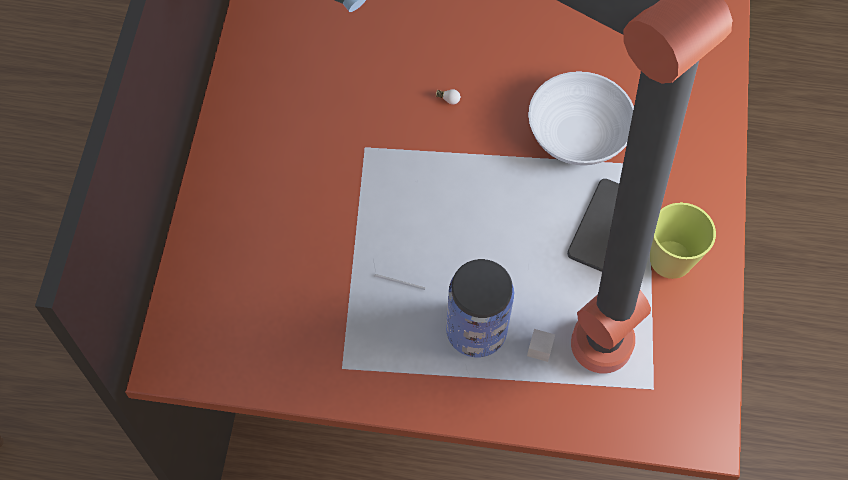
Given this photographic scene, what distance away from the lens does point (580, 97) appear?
184.2 centimetres

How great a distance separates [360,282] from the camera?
5.630 feet

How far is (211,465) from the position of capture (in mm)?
2350

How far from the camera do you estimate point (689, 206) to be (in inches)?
65.87

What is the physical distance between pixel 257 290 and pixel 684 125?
703 millimetres

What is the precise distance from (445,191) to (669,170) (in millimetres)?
583

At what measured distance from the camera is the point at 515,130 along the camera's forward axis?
183.5 centimetres

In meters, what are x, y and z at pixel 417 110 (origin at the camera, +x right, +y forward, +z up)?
(-0.010, 1.849, 0.202)

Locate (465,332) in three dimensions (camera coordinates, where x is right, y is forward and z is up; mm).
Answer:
(56, 1590, -124)

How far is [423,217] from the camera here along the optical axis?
1764mm

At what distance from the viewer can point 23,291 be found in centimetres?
264.9

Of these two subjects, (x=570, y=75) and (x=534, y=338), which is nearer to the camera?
(x=534, y=338)

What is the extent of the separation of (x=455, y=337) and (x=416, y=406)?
0.109 meters

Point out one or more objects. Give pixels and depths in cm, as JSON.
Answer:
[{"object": "block", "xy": [541, 345], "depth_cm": 164.2}, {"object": "bowl", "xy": [581, 118], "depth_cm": 184.0}]

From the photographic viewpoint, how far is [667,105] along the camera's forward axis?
3.699ft

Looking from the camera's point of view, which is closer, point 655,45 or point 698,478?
point 655,45

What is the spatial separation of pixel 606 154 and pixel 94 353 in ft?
2.614

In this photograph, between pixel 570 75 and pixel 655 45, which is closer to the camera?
pixel 655 45
